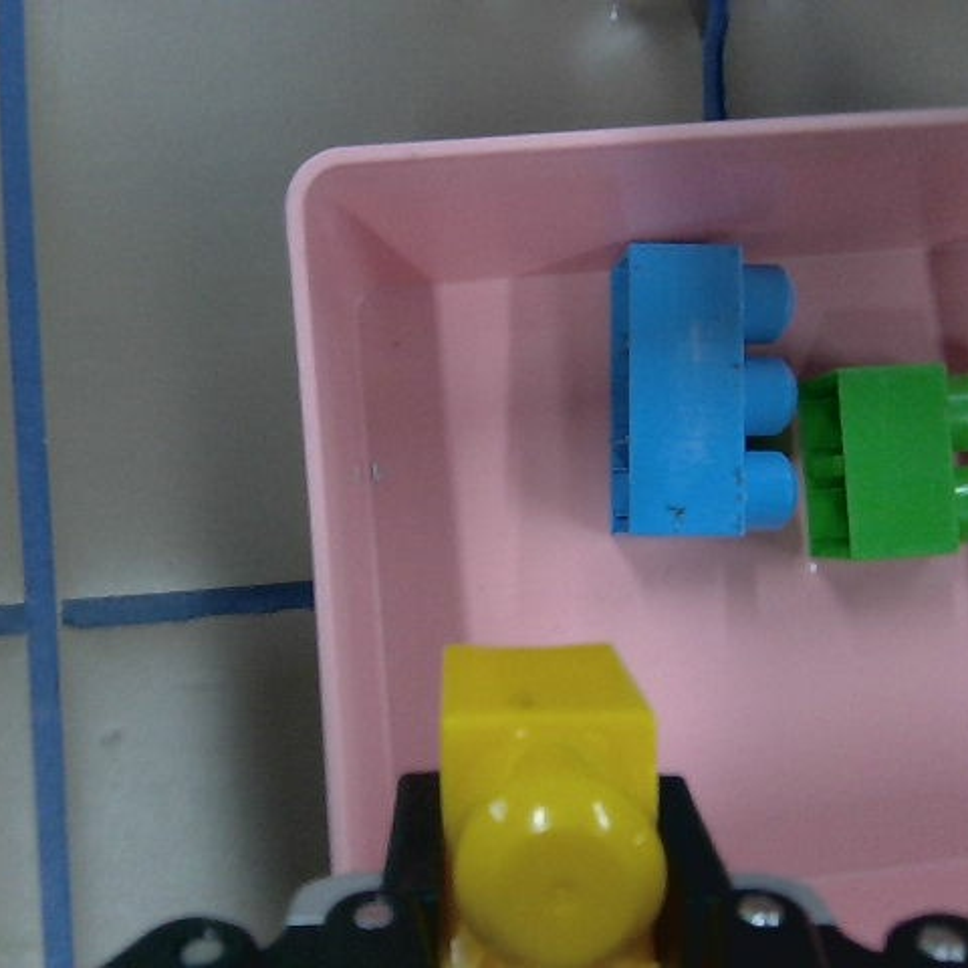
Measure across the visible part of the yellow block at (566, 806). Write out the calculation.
True size ~ 3.1 cm
Edges: (442, 806), (656, 806)
Apparent size = 656 - 442 = 214 px
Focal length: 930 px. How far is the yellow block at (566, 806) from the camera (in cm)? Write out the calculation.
Distance from the camera = focal length * true size / apparent size = 930 * 3.1 / 214 = 13.5 cm
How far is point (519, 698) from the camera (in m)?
0.142
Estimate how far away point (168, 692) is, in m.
0.323
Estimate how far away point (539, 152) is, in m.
0.233
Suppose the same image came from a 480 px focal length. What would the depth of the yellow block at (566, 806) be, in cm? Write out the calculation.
Distance from the camera = focal length * true size / apparent size = 480 * 3.1 / 214 = 7.0 cm
